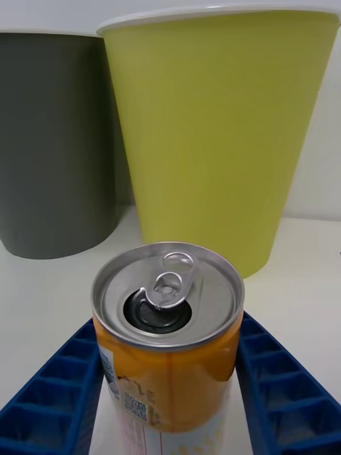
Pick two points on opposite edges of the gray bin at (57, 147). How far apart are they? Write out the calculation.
Real size ≈ 22.8 cm
Edge pixels: (57, 35), (57, 257)
Size in pixels = 257 − 35 = 222 px
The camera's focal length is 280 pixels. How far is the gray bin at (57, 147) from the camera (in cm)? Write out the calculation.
Distance = focal length × real size ÷ size in pixels = 280 × 22.8 ÷ 222 = 28.8 cm
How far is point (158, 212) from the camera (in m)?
0.269
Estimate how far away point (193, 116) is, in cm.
20.1
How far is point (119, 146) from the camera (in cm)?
38.1
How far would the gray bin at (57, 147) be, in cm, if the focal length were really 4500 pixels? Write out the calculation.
Distance = focal length × real size ÷ size in pixels = 4500 × 22.8 ÷ 222 = 462.2 cm
